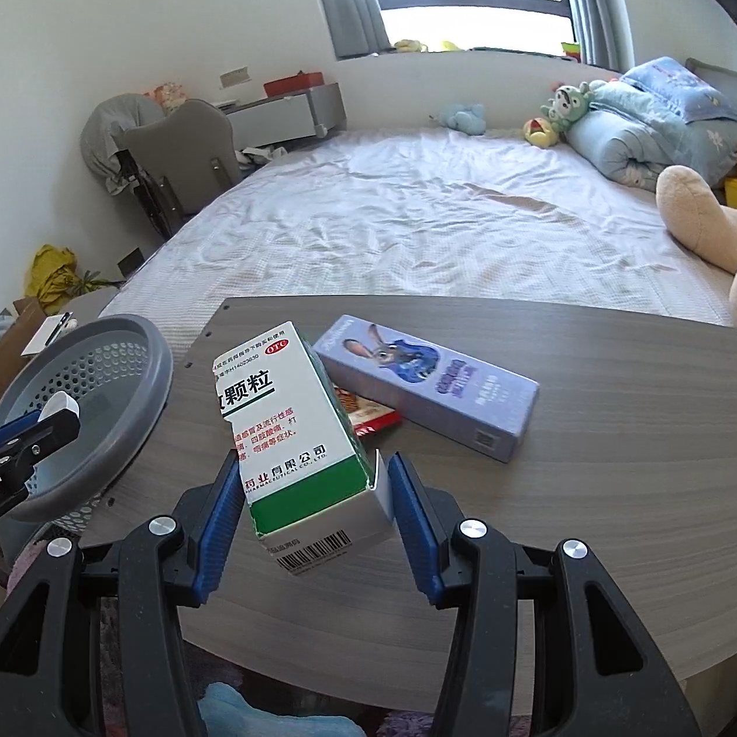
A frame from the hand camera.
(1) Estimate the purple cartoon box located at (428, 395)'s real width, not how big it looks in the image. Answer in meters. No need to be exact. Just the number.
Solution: 0.05
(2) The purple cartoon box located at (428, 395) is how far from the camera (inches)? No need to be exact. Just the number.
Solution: 8
